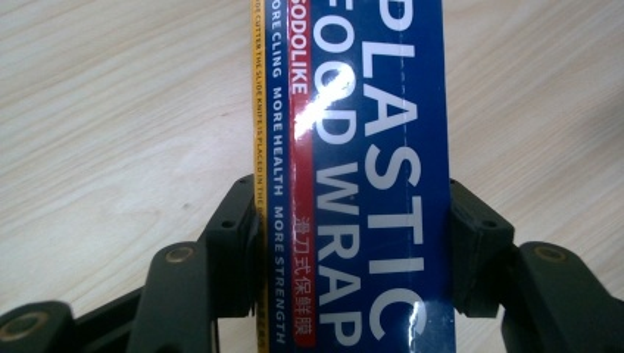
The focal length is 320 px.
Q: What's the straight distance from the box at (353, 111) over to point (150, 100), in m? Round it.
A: About 0.12 m.
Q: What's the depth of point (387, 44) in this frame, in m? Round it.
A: About 0.09 m.
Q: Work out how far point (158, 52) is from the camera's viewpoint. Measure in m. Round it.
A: About 0.16 m.
